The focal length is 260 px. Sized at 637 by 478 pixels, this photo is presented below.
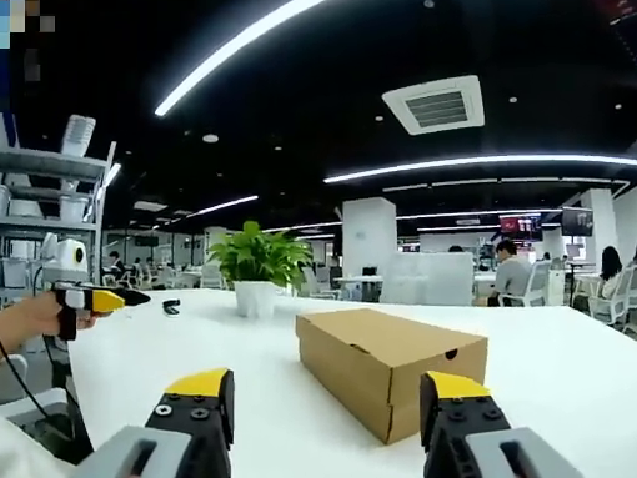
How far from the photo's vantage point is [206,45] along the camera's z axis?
5.498 ft

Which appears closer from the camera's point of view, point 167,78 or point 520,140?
point 167,78

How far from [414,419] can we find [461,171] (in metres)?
4.944

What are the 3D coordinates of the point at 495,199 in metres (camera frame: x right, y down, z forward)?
(4.162, -1.012, 5.141)

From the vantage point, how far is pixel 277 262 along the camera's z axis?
0.885m

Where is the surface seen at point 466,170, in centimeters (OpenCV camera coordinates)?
(268.9, -129.3, 413.7)

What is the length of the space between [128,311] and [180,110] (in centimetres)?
266.1

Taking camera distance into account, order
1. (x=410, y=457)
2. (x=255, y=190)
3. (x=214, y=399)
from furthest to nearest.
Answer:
(x=255, y=190) > (x=410, y=457) > (x=214, y=399)

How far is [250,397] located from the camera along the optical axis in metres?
0.307

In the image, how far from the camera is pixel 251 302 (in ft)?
2.836

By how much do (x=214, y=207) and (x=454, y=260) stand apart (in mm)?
5223

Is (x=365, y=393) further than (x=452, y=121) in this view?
No

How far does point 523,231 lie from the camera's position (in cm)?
263.1

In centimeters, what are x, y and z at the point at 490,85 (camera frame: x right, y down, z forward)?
(173.0, -159.9, 189.9)

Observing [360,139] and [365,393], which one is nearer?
[365,393]

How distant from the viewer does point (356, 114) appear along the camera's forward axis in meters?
2.810

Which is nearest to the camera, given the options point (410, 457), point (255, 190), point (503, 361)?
point (410, 457)

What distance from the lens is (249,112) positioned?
2.761 metres

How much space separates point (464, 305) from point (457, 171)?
406.5 centimetres

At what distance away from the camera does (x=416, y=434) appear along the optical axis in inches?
8.19

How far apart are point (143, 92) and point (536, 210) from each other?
762.9cm

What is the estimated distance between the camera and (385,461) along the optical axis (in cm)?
17.2

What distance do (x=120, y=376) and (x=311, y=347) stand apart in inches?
13.18
